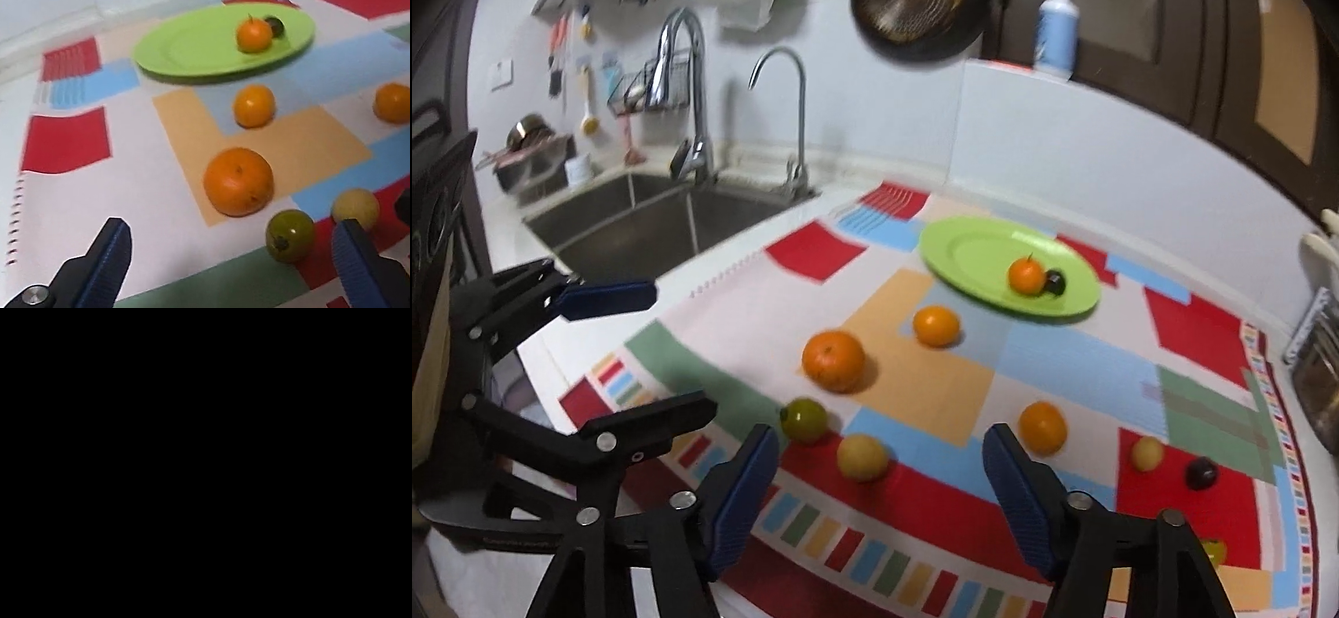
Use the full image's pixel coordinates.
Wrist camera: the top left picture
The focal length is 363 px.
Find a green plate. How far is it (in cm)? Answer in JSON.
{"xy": [200, 48], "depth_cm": 43.0}
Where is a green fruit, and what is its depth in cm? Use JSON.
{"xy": [289, 235], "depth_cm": 17.4}
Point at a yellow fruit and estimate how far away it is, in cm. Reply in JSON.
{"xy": [356, 207], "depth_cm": 18.2}
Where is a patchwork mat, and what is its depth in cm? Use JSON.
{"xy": [141, 296], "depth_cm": 17.8}
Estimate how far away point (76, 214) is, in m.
0.235
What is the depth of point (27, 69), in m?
0.490
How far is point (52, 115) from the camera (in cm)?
34.5
